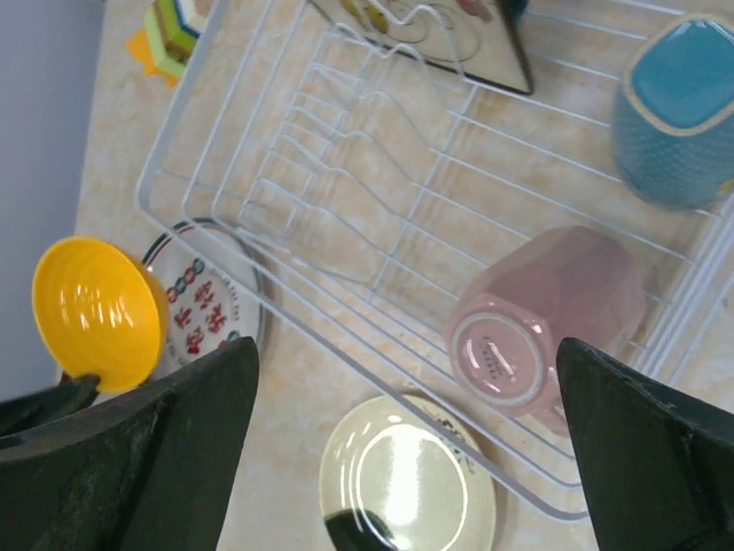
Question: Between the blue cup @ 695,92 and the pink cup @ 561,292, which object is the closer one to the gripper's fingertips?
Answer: the pink cup

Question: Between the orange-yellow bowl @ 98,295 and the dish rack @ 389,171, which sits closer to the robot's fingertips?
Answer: the dish rack

